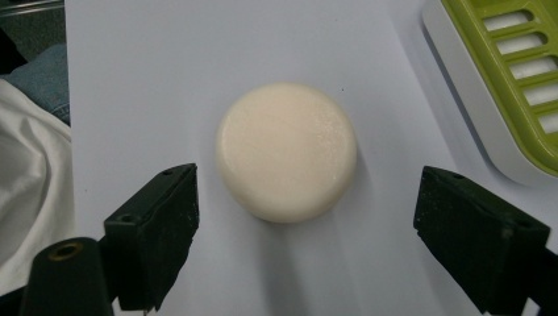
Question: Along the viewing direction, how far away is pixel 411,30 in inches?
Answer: 7.3 inches

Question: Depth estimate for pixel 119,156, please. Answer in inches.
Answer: 6.3 inches

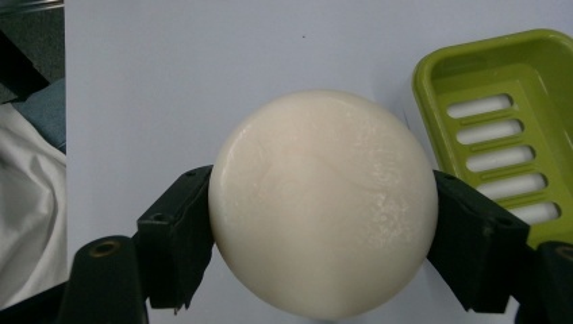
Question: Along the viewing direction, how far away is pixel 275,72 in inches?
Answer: 8.0 inches

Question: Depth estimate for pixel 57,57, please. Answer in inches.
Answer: 37.7 inches

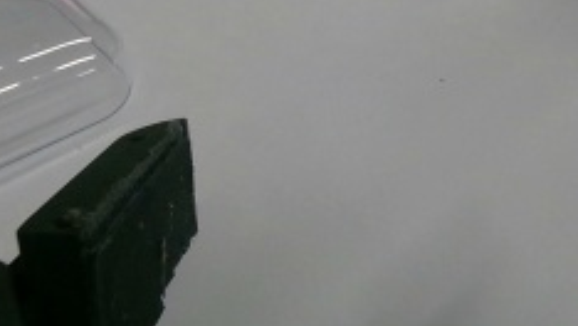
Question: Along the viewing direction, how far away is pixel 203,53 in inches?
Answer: 9.3 inches

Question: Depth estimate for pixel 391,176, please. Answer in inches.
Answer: 7.9 inches

